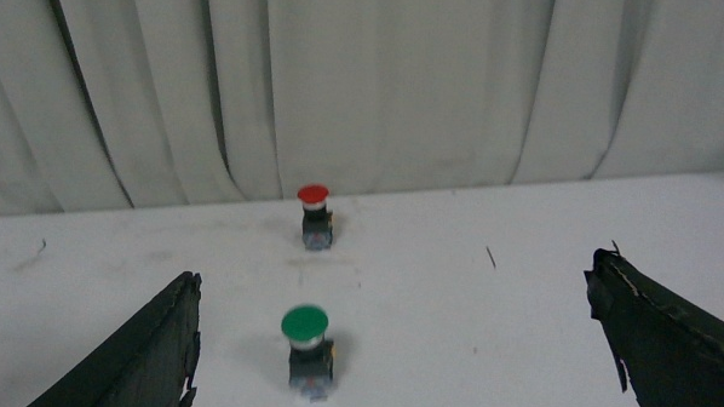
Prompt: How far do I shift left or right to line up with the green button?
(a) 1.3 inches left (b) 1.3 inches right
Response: a

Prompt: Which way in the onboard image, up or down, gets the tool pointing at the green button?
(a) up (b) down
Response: b

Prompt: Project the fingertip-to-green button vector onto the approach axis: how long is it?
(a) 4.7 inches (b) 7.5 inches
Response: b

